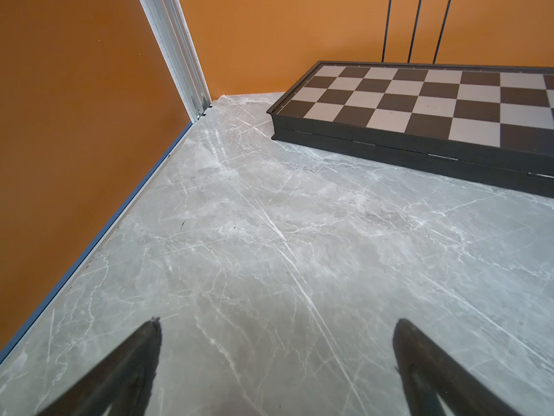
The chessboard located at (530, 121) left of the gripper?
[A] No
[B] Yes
A
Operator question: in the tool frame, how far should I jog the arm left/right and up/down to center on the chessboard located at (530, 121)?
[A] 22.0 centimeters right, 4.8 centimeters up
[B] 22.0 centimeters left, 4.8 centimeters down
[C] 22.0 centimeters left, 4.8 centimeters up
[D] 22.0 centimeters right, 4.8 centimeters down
A
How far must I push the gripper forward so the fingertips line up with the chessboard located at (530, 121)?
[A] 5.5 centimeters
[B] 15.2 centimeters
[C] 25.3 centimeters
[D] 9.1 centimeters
B
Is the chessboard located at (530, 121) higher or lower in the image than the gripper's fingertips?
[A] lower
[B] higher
B
